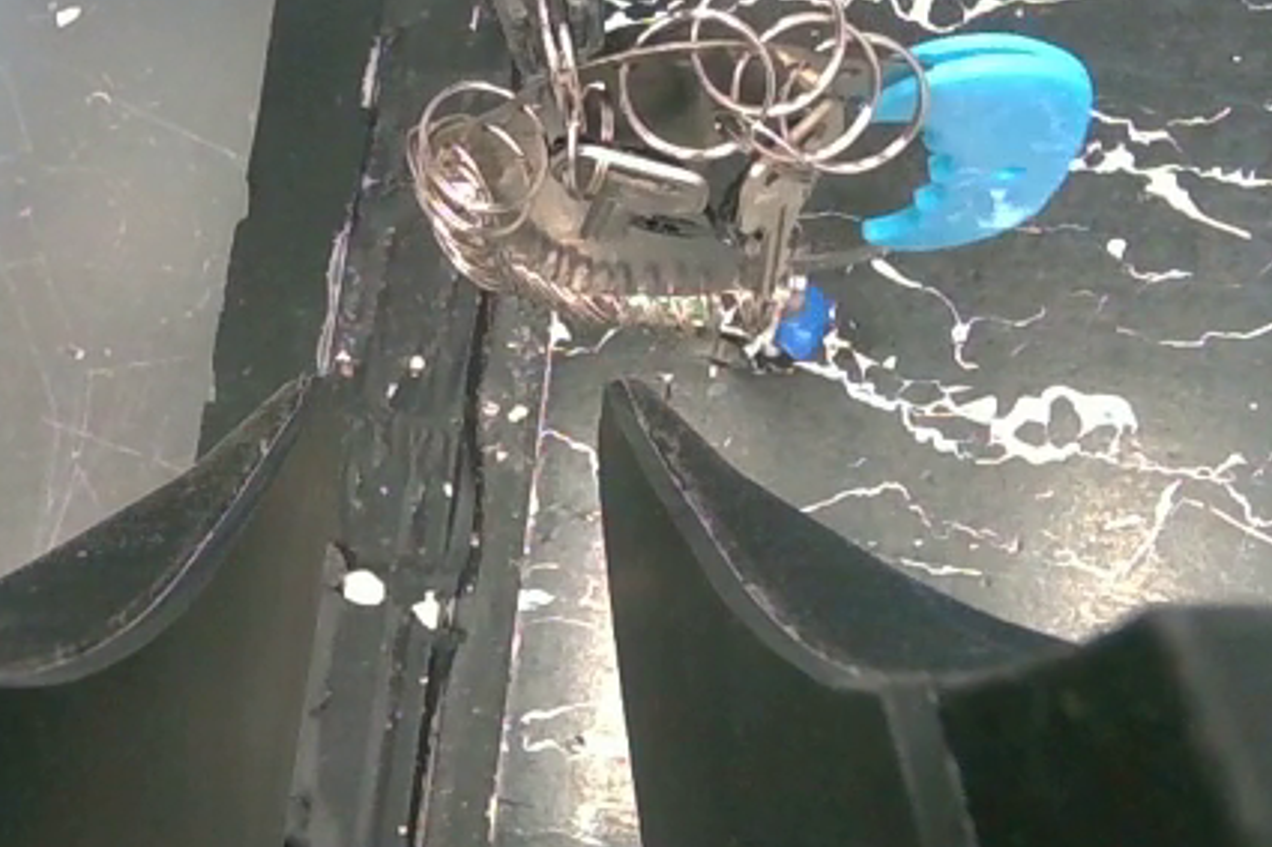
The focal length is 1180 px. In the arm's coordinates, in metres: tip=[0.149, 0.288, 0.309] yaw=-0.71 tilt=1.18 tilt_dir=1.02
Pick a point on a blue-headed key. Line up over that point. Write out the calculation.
Blue-headed key: at (1010, 103)
Spot straight below the gripper: (753, 529)
Offset right in the picture ≈ 0.073 m
Offset up in the picture ≈ 0.051 m
Picture right, in the arm's axes = (cos(yaw), sin(yaw)) = (cos(-0.71), sin(-0.71)) = (0.758, -0.652)
Picture up, in the arm's axes = (-sin(yaw), cos(yaw)) = (0.652, 0.758)
Move = offset right × picture right + offset up × picture up = 0.073 × (0.758, -0.652) + 0.051 × (0.652, 0.758) = (0.089, -0.009) m
Goal = tip + move = (0.149, 0.288) + (0.089, -0.009) = (0.238, 0.279) m
Distance to move = √(0.089² + (-0.009)²) = 0.089 m
Lined up before the move (within 0.02 m)? 0.089 ≥ 0.02, so no
